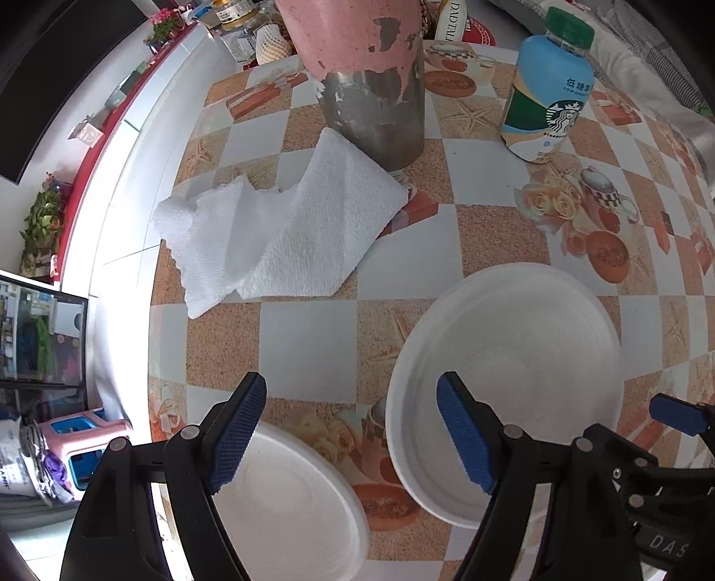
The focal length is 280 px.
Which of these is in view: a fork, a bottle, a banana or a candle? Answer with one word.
Bottle
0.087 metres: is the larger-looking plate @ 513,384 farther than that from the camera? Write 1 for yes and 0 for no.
1
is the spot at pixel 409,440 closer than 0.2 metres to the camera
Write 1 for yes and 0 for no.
1
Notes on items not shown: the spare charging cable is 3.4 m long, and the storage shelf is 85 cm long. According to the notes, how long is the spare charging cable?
3.4 m long
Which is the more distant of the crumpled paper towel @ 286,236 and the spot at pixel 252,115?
spot at pixel 252,115
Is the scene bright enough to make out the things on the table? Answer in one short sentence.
Yes, the light is good enough to see the things on the table clearly.
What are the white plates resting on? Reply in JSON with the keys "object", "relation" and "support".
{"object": "white plates", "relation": "on", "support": "patterned tablecloth"}
